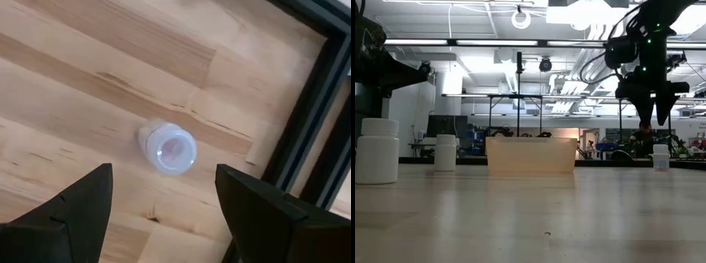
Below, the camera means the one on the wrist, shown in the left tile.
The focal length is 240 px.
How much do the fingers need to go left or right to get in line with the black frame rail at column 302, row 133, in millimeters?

139 right

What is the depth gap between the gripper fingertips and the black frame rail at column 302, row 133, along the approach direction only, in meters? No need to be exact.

0.11

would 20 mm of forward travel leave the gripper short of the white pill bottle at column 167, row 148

Yes.

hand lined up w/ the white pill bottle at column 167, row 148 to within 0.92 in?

Yes.

